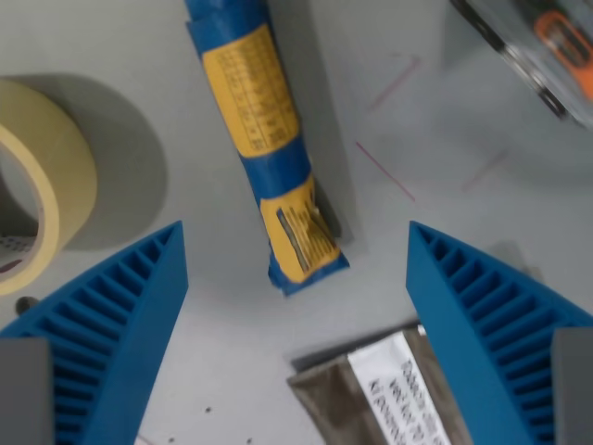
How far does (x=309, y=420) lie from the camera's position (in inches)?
14.14

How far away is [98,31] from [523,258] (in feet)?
0.808

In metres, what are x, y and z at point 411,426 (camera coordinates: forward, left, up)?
(0.352, -0.070, -0.124)

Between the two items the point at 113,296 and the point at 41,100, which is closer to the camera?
the point at 113,296

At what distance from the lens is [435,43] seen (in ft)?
0.864

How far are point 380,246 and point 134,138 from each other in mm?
141

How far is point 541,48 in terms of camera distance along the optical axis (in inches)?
9.75

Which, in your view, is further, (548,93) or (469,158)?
(469,158)

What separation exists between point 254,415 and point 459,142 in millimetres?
210

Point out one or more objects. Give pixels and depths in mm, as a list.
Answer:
- rolled blue bag (270,139): 249 mm

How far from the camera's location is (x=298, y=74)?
0.887ft

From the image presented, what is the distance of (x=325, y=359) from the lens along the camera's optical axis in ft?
1.115

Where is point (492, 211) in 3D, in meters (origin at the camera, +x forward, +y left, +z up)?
(0.298, -0.102, 0.009)

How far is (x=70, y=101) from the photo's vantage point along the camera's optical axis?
0.278 m

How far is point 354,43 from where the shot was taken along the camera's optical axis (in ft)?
0.866

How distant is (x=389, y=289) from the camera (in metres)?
0.319

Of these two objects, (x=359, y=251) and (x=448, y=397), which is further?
(x=448, y=397)

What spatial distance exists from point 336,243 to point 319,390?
0.093m
